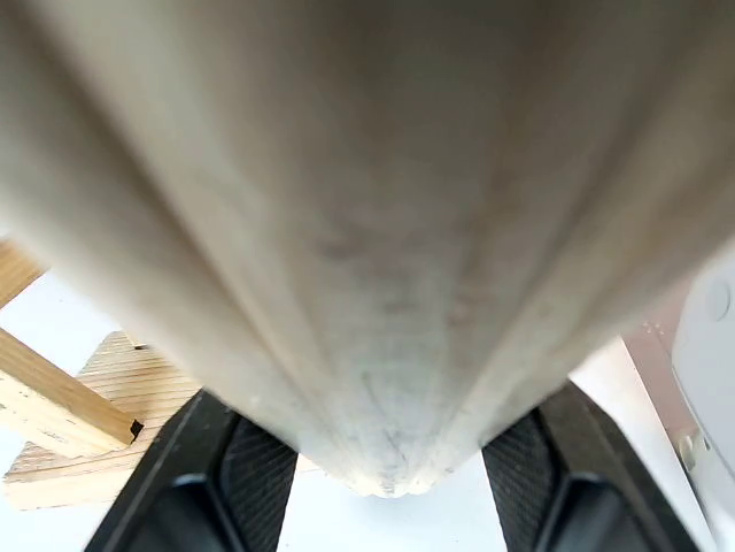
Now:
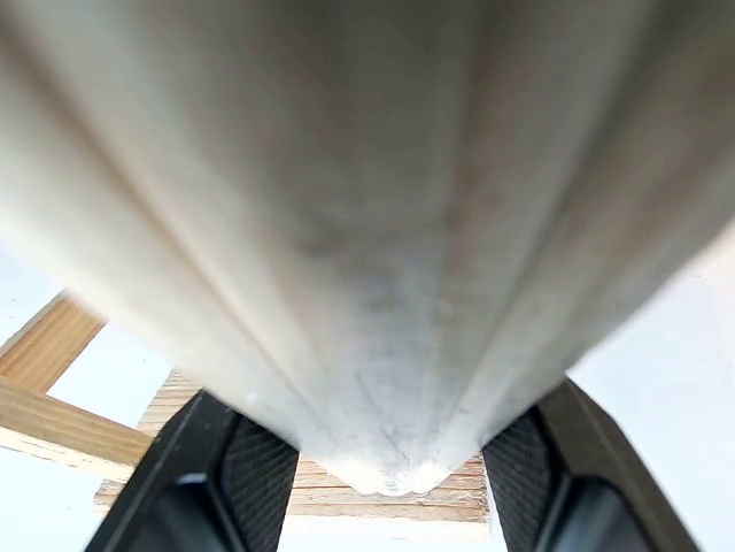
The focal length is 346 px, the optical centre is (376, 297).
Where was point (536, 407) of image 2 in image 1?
on the gripper
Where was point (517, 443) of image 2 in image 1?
on the gripper
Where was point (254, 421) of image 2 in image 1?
on the gripper
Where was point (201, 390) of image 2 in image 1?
on the gripper
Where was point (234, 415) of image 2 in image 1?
on the gripper
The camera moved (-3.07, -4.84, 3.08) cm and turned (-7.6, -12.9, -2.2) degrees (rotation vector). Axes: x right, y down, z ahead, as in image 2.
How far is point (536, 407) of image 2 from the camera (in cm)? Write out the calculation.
Same point in image 1: it moves with the camera, so can't triangulate
Depth by eye ≈ 6.1 cm
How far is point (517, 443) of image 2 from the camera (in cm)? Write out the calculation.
Same point in image 1: it moves with the camera, so can't triangulate
Depth by eye ≈ 6.5 cm
